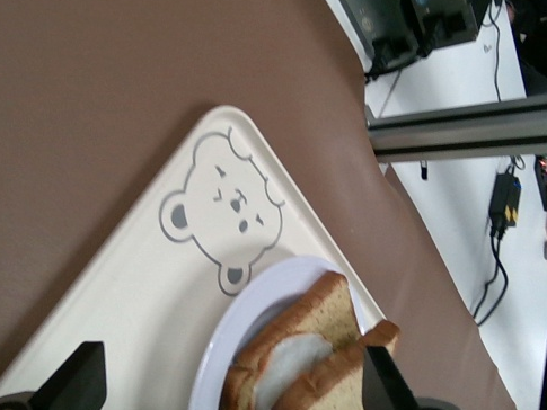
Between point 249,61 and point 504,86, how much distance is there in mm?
857

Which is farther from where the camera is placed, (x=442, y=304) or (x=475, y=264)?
(x=475, y=264)

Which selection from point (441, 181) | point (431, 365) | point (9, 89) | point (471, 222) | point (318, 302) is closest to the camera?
point (9, 89)

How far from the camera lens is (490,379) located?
0.876 metres

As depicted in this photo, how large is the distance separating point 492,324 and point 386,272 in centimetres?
51.8

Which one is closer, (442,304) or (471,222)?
(442,304)

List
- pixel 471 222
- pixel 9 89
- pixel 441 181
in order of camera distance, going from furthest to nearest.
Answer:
pixel 471 222 → pixel 441 181 → pixel 9 89

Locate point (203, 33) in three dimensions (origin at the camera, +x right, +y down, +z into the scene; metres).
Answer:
(-0.052, -0.127, 0.321)

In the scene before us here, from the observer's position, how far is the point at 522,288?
1.134m

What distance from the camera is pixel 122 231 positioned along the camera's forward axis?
0.268m

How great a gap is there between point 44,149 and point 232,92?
15.4 cm

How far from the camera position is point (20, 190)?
8.91 inches

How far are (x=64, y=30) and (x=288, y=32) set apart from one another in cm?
20.8

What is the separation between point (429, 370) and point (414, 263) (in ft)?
0.558

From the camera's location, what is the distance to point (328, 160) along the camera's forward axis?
436mm

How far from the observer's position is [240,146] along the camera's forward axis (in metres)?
0.348

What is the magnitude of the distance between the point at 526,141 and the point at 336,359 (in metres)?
0.257

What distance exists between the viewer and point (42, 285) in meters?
0.234

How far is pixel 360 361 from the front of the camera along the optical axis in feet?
1.049

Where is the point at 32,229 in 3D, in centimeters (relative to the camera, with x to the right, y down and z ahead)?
(-13.0, 1.3, 23.0)

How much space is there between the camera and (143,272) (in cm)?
28.1

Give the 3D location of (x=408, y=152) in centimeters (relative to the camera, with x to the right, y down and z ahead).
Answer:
(14.4, -5.6, 46.8)

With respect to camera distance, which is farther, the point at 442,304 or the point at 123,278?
the point at 442,304
